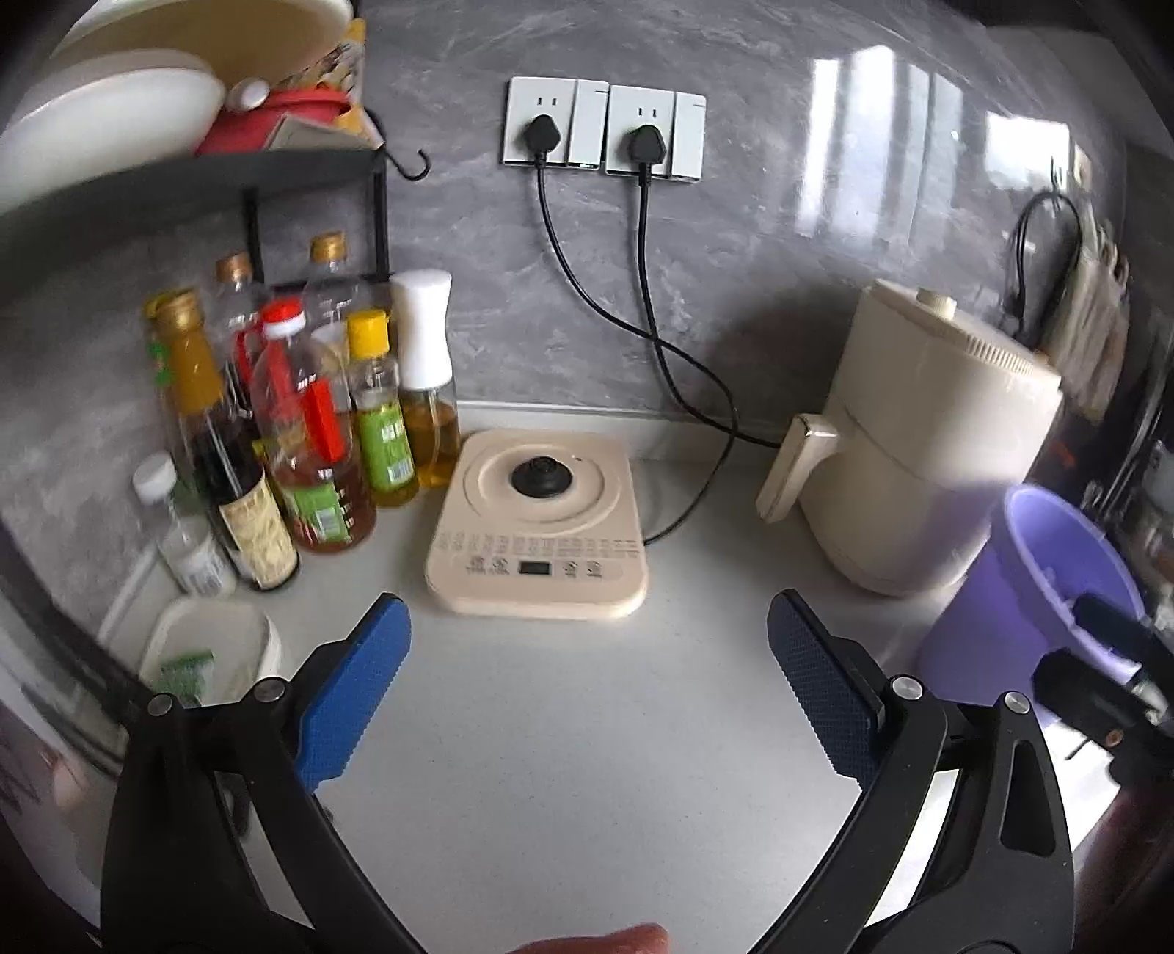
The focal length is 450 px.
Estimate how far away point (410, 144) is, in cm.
31.0
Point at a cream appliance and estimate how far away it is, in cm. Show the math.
Location: (540, 521)
Edges: (439, 520), (639, 529)
Size in the image = sqrt((639 - 439)^2 + (529 - 520)^2) = 200 px
True size: about 16.9 cm
Distance from the camera = focal length * true size / size in the image = 450 * 16.9 / 200 = 38.0 cm
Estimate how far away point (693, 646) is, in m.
0.32
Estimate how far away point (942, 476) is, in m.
0.27
